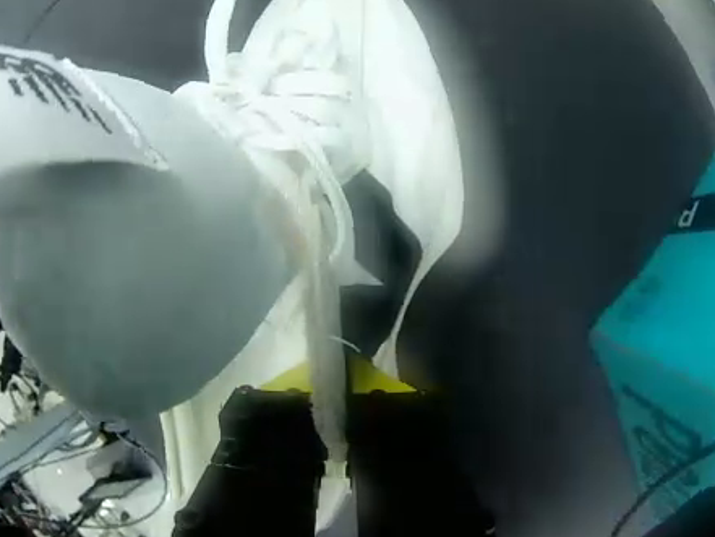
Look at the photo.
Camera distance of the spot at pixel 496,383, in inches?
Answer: 9.2 in
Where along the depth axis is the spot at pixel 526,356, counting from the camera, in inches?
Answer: 9.1 in
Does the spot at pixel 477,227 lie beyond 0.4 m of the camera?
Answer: No
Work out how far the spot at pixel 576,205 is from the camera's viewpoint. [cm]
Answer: 21.4 cm
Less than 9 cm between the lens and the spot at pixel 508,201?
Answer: No
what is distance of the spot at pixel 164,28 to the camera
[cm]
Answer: 19.4 cm
